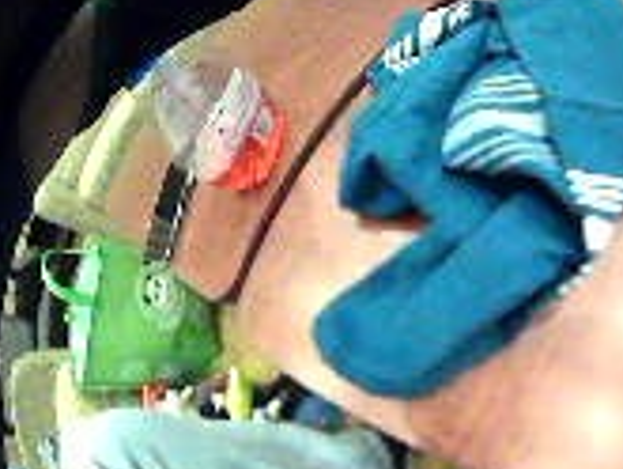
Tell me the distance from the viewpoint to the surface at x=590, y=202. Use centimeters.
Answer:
10.0 centimeters
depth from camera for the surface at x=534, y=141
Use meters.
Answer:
0.124 meters
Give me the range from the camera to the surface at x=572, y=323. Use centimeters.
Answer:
11.8 centimeters
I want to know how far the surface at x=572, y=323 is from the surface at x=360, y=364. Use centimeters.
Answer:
13.8 centimeters
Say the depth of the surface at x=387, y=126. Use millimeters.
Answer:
178 millimeters
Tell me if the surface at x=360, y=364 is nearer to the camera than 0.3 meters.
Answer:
Yep
